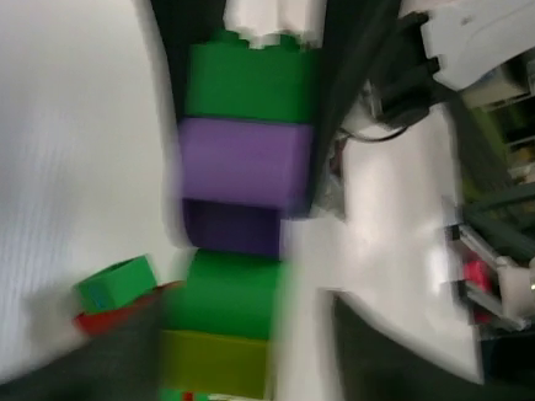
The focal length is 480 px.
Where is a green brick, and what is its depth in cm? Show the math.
Position in the image: (239, 81)
Endpoints: (191, 71), (314, 81)
Span in pixels = sqrt((314 - 191)^2 + (81 - 71)^2) = 123 px
Physical span ≈ 3.4 cm
Distance from the camera = focal length * physical span / span in pixels = 480 * 3.4 / 123 = 13.3 cm
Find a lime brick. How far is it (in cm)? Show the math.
Position in the image: (122, 283)
Endpoints: (81, 301), (152, 271)
Span in pixels = sqrt((152 - 81)^2 + (301 - 271)^2) = 77 px
Physical span ≈ 4.2 cm
Distance from the camera = focal length * physical span / span in pixels = 480 * 4.2 / 77 = 26.2 cm
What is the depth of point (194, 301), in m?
0.133
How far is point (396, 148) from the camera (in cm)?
76.7
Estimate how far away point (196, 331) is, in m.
0.134
